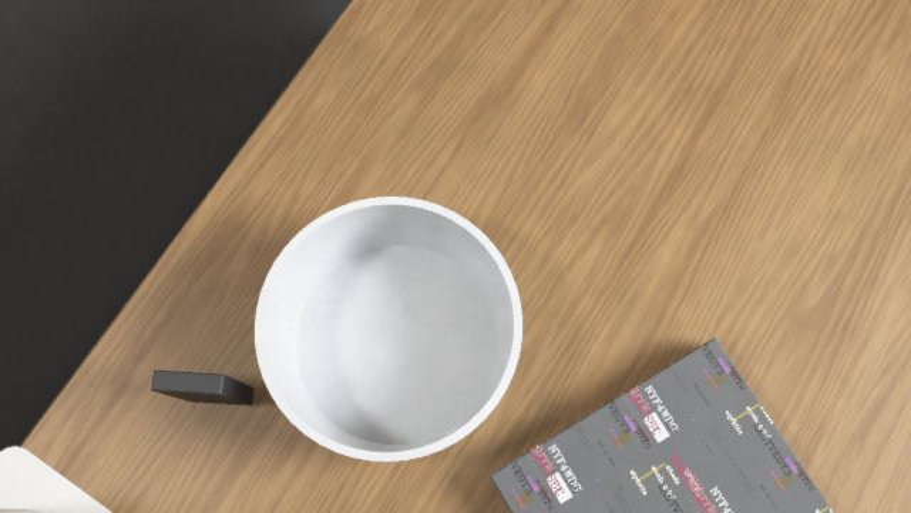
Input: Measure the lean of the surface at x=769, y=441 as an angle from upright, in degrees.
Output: ~90°
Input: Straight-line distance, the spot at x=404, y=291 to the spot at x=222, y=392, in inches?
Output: ~5.1 inches
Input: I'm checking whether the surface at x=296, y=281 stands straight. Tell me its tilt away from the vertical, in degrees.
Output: ~6°
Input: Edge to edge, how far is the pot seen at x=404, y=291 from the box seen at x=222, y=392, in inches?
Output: ~0.7 inches
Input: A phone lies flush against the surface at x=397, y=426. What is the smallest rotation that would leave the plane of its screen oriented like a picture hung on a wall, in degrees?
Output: ~90°
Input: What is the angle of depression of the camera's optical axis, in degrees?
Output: ~75°
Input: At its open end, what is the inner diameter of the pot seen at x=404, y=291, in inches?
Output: ~5.3 inches
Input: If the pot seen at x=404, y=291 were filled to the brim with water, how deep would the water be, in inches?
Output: ~2.4 inches
